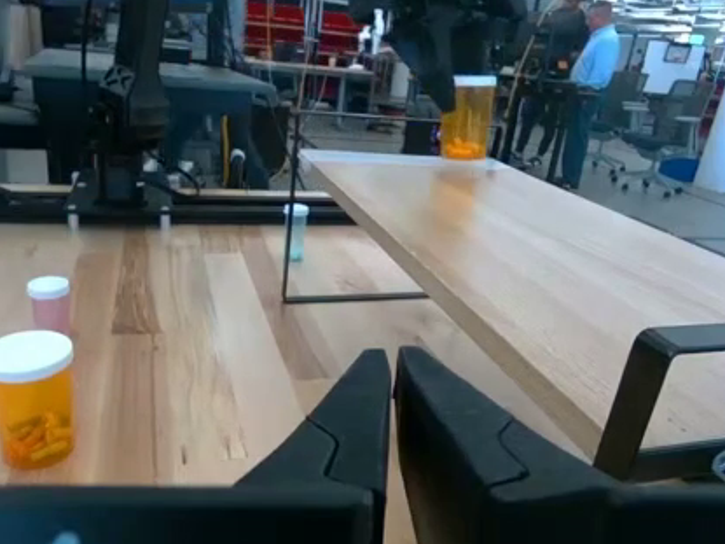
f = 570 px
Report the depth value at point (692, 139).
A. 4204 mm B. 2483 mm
A
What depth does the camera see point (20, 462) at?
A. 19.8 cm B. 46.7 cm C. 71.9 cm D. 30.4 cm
D
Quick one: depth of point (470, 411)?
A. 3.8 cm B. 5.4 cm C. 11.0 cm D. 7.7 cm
D
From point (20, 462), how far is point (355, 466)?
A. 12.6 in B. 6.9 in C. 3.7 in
A
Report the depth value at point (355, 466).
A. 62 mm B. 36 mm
A
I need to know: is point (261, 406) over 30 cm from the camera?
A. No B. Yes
B
